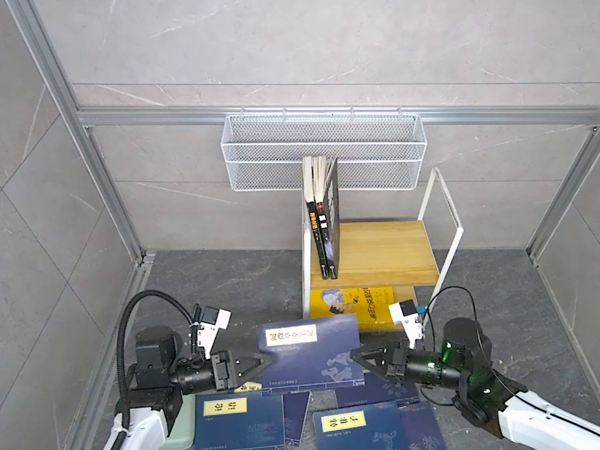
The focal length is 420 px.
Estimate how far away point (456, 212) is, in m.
0.802
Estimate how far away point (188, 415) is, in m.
0.879
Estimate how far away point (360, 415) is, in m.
0.889
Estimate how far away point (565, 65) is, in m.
0.886
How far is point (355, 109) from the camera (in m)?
0.930
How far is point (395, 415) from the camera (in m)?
0.894
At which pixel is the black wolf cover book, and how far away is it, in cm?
(334, 251), 83.4 cm
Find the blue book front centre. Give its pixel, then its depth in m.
(356, 444), 0.866 m
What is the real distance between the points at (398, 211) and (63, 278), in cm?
84.6
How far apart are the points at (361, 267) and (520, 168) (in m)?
0.517
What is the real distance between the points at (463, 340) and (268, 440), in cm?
46.8
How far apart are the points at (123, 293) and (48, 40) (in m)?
0.631
